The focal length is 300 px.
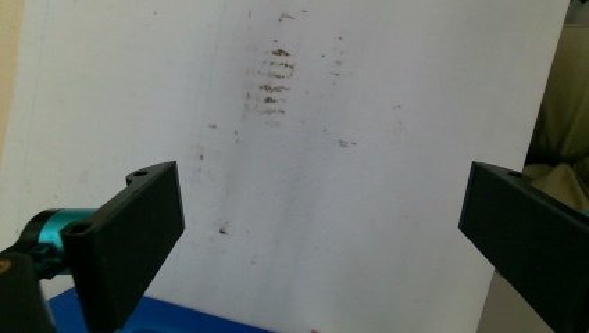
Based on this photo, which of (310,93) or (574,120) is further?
(574,120)

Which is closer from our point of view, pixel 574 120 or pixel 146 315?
pixel 146 315

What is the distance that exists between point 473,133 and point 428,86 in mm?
59

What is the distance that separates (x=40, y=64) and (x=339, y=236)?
0.344 m

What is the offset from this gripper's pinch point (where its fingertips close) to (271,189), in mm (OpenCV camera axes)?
(-32, 14, 176)

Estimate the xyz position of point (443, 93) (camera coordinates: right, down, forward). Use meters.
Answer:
(0.135, -0.066, 0.272)

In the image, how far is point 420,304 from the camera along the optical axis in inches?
11.17

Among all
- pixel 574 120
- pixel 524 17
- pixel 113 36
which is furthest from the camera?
pixel 574 120

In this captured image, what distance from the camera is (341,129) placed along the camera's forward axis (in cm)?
28.1

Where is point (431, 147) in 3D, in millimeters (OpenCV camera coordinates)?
(125, -17, 275)

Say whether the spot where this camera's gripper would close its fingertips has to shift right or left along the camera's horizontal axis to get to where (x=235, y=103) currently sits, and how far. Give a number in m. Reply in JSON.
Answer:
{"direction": "left", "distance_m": 0.066}

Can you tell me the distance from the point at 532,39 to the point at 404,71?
0.113 m

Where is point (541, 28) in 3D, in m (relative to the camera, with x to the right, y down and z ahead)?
(0.217, -0.122, 0.264)

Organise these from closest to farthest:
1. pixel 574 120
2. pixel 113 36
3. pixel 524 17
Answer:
pixel 524 17
pixel 113 36
pixel 574 120

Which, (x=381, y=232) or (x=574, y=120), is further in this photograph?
(x=574, y=120)

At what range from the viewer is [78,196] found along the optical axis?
0.306 meters

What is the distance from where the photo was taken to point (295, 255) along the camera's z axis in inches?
11.43

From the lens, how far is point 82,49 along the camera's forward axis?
0.298 metres

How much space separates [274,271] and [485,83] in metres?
0.261

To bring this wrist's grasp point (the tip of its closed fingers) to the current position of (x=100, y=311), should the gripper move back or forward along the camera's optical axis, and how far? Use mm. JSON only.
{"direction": "back", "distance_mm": 49}

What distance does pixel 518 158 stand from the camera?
10.62 inches

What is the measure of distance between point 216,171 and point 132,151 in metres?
0.087

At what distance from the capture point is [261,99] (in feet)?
0.938

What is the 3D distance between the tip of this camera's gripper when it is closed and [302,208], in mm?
177

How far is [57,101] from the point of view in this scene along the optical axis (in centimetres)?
30.3

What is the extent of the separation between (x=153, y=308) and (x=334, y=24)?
321 millimetres

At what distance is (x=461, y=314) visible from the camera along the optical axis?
281 mm
